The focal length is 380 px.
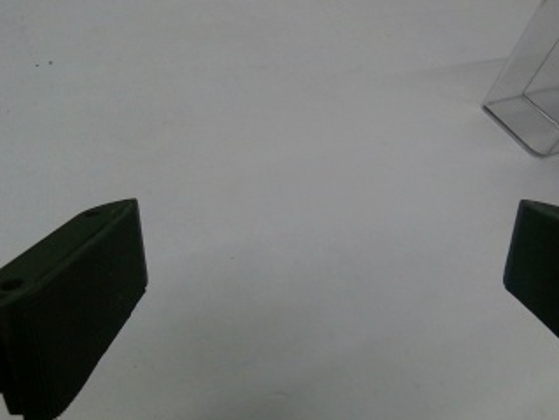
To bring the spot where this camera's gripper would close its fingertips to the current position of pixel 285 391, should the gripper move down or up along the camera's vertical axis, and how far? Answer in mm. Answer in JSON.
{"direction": "down", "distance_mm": 61}

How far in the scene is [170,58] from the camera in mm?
264

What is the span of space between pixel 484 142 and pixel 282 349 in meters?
0.19

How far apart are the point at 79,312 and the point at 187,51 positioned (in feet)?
0.80

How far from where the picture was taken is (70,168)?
196mm

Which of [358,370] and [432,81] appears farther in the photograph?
[432,81]

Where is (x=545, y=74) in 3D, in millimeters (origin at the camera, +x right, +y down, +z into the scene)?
(170, -87, 231)

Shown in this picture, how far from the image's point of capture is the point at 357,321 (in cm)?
15.9

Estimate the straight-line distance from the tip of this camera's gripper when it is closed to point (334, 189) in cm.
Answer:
9.4

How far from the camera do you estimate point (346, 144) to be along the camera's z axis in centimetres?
22.6

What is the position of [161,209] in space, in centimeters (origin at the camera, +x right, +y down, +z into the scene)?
(-5.7, 0.0, 18.6)

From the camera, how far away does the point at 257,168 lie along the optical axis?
0.21 metres

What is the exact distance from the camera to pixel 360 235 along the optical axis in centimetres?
18.6

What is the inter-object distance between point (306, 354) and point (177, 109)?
0.16 metres

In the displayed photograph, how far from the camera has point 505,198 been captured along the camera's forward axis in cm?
21.0

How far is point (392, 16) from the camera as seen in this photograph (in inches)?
13.25

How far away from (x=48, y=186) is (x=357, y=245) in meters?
0.15

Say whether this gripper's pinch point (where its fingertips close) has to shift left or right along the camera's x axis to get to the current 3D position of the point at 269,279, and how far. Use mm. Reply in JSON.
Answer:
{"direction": "left", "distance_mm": 20}

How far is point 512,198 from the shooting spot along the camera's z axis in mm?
211

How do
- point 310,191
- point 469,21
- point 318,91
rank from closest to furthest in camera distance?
point 310,191 < point 318,91 < point 469,21

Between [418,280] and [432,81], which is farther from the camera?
[432,81]

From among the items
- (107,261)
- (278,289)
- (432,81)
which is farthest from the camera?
(432,81)

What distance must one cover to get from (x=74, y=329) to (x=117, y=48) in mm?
250

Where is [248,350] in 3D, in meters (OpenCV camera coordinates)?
(-0.012, 0.055, 0.148)

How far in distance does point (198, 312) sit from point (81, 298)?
0.09 meters

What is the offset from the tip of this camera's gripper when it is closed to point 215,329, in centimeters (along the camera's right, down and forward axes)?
(-4.2, 4.1, 4.0)

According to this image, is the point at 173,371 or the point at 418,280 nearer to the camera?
the point at 173,371
